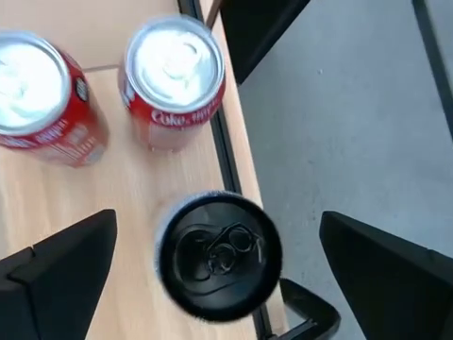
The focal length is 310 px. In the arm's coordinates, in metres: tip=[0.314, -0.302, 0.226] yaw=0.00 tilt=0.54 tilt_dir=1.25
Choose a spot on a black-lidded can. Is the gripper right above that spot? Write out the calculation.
Black-lidded can: at (218, 254)
Where the gripper would land: (211, 223)
Gap right in the picture ≈ 0.002 m
Gap up in the picture ≈ -0.012 m
Picture right, in the arm's axes = (cos(yaw), sin(yaw)) = (cos(0.00), sin(0.00)) = (1.000, 0.000)
Picture up, in the arm's axes = (-sin(yaw), cos(yaw)) = (0.000, 1.000)
Move = gap right · picture right + gap up · picture up = 0.002 · (1.000, 0.000) + (-0.012) · (0.000, 1.000) = (0.002, -0.012) m
New position = tip + move = (0.314, -0.302) + (0.002, -0.012) = (0.316, -0.314) m
Distance to move = √(0.002² + (-0.012)²) = 0.012 m
Lined up (within 0.02 m)? 0.012 < 0.02, so yes
